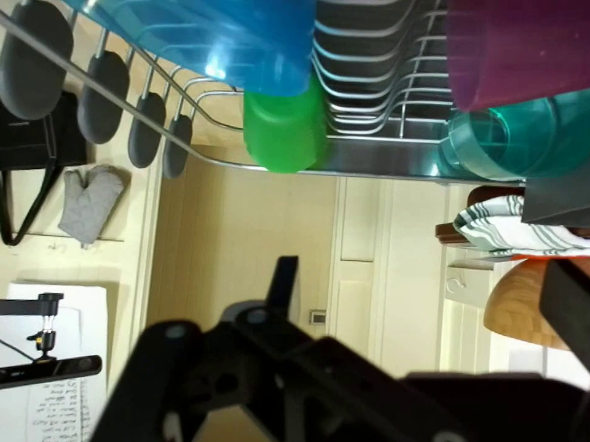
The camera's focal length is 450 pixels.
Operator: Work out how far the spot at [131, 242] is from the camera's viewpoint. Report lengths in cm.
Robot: approx. 208.5 centimetres
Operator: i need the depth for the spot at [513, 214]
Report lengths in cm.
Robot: approx. 57.3 centimetres
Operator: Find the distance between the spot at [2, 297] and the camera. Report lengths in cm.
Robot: approx. 203.8 centimetres
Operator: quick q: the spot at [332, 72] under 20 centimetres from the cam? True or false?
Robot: false
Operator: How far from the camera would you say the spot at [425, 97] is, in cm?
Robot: approx. 39.6 centimetres
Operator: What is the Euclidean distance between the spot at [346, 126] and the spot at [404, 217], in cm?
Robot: approx. 173.1 centimetres
